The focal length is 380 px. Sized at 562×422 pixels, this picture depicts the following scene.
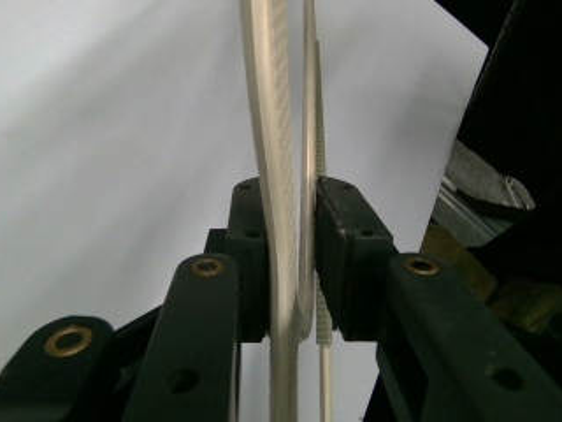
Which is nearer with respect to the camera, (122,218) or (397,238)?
(122,218)

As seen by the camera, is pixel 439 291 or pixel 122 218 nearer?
pixel 439 291

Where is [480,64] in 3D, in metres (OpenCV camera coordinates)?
(0.214, -0.158, 0.414)

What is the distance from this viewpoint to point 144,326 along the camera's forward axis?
0.066 meters

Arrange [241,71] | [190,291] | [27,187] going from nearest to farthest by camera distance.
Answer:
[190,291] < [27,187] < [241,71]

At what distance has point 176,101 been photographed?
0.707ft

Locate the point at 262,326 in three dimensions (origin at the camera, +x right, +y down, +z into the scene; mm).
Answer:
(-4, 26, 86)

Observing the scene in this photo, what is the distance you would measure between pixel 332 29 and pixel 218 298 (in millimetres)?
304

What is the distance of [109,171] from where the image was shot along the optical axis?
0.597 ft

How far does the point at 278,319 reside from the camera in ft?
0.280

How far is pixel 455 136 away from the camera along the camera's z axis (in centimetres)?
33.8

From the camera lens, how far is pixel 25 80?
180mm

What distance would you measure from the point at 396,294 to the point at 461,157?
155.3 centimetres

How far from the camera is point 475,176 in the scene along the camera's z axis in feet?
4.771

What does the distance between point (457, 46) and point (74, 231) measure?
410 mm

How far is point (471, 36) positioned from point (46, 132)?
0.444 metres

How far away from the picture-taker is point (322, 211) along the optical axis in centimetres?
9.9

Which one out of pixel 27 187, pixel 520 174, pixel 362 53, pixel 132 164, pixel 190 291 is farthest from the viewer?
pixel 520 174

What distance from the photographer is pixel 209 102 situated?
8.88 inches

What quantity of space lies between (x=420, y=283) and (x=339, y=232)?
0.022 m

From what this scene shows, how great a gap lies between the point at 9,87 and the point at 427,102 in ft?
1.005

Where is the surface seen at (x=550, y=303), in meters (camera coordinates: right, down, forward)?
(0.210, 0.072, 0.303)

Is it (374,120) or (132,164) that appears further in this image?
(374,120)
